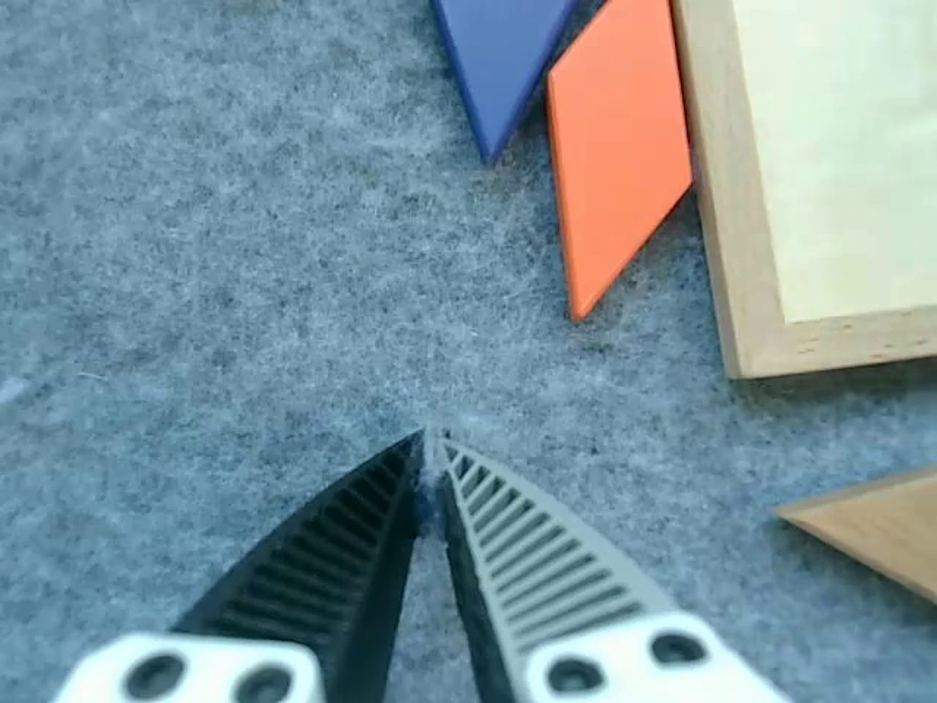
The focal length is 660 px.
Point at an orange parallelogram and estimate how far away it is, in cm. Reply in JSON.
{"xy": [612, 87], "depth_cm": 12.4}
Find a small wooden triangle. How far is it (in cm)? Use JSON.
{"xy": [880, 520], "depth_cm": 11.6}
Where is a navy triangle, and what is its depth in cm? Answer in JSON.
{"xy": [499, 40], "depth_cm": 12.5}
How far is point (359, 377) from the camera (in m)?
0.132
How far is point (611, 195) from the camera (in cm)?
12.3
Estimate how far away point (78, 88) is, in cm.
13.9
